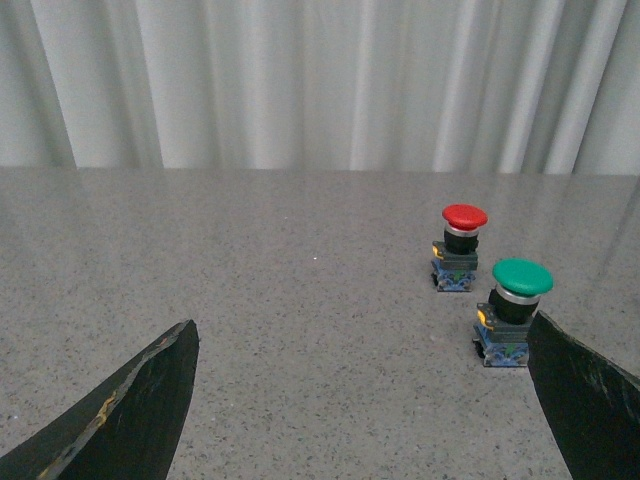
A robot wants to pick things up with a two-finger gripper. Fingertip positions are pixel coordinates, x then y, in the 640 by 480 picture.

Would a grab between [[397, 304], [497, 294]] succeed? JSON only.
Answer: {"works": false, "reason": "finger_hits_object"}

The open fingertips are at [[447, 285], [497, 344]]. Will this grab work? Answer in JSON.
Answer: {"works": false, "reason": "misses"}

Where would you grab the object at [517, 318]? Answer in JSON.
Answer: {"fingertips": [[469, 294], [558, 322]]}

